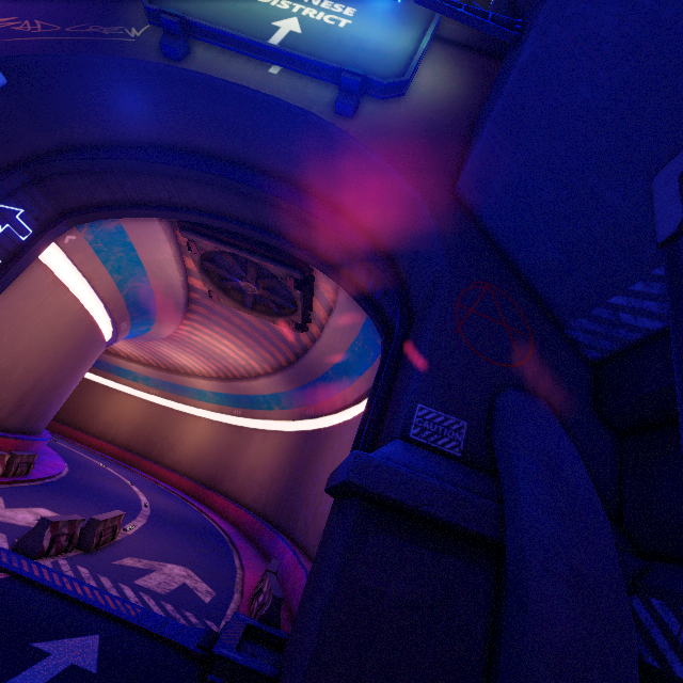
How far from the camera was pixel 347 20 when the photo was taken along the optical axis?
395 inches

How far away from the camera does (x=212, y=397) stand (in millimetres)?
39188

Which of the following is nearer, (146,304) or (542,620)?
(542,620)

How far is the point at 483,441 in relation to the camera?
5.79m

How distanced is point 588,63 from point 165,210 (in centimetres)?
1314

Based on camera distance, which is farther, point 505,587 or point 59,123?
point 59,123

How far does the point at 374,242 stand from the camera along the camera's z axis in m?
10.7

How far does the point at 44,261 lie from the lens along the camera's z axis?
45.3 feet

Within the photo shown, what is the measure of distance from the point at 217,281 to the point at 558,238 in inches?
609

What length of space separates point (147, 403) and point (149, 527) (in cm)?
3346

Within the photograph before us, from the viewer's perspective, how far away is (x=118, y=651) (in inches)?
235

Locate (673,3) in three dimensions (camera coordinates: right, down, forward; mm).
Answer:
(3905, -3968, 4012)

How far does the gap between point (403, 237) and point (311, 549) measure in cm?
1295

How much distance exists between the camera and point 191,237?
1413 cm

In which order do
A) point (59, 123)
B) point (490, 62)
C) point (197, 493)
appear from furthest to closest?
point (197, 493), point (490, 62), point (59, 123)

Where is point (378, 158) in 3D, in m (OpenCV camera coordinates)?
(0.93, -4.63, 8.63)

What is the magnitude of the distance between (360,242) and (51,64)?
31.1ft

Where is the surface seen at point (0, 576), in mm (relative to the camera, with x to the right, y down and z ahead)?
(-6806, 4697, 6816)

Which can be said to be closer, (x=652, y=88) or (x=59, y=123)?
(x=652, y=88)

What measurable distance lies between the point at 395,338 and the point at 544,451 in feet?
16.6

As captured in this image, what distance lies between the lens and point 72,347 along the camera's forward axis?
1744cm

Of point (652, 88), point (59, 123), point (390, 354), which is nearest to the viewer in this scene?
point (652, 88)

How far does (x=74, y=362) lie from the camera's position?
18.6 meters
